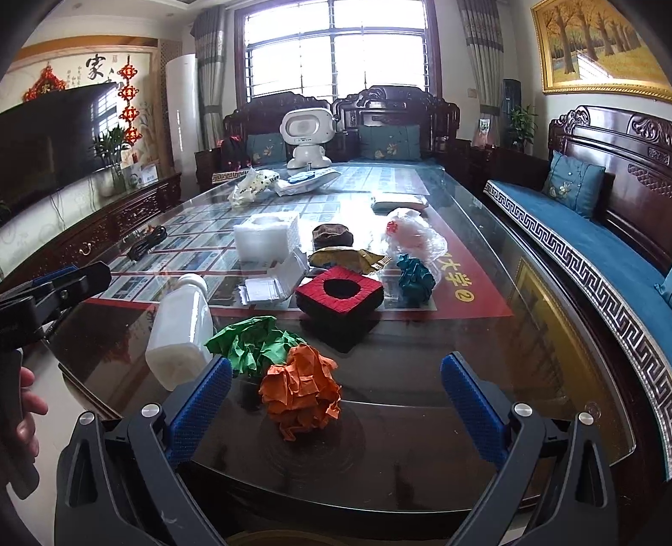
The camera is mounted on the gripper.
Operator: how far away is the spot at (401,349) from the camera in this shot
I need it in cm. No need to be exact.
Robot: Maybe 22 centimeters.
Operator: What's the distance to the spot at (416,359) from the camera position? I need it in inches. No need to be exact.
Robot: 8 inches or so.
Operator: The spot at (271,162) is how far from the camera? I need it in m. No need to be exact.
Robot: Approximately 2.13 meters.
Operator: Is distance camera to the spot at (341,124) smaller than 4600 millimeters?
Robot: yes
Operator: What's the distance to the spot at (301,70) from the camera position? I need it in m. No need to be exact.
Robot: Maybe 1.99 meters.
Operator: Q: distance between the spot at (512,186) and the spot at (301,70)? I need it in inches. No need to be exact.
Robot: 85 inches
